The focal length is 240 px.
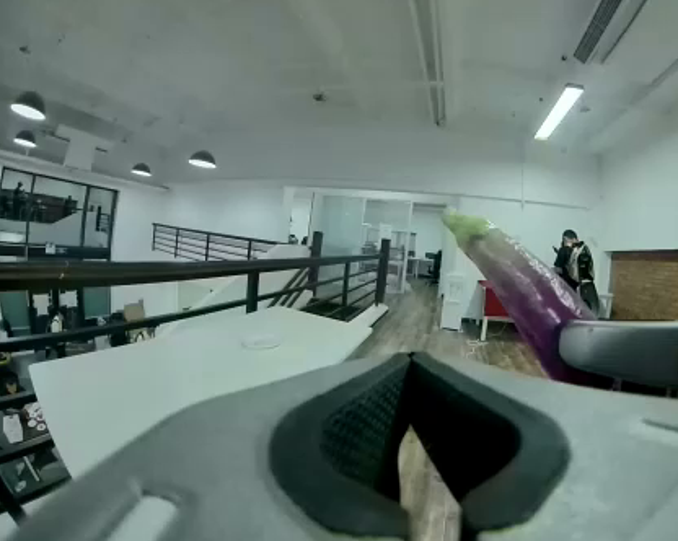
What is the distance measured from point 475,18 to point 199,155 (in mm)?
5006

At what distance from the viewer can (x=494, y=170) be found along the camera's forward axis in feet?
11.46

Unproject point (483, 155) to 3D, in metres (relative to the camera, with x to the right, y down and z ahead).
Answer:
(2.504, -2.060, 3.544)

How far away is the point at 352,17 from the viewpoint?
6.496 ft

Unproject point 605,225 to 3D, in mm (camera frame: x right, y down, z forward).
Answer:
(4507, -639, 2583)

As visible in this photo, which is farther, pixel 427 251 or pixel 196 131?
pixel 427 251

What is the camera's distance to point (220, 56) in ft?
9.80

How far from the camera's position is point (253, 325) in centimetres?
124.0

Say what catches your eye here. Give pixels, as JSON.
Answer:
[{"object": "eggplant", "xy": [517, 284]}]

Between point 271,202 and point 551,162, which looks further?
point 271,202

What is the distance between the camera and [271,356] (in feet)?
3.10

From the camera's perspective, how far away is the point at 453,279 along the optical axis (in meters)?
3.56

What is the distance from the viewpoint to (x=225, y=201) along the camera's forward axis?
652.4cm

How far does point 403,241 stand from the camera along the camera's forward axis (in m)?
6.42

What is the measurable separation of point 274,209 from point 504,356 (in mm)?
5529

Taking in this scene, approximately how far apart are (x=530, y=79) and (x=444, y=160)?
6.757ft

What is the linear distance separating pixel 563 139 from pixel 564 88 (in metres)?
2.20

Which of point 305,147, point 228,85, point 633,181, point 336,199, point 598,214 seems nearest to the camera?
point 633,181
